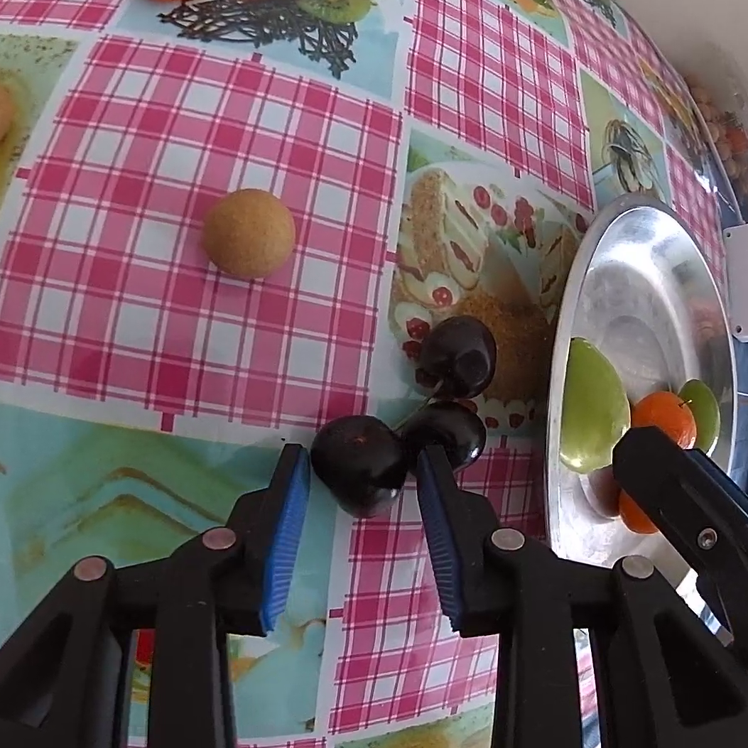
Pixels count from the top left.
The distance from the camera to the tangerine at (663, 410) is 18.2cm.
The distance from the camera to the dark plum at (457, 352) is 13.7cm.
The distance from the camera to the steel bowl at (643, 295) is 22.4cm.
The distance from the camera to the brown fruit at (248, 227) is 10.7cm.
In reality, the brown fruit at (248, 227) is 2.4cm wide.
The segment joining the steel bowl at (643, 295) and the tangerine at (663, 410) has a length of 7.8cm.
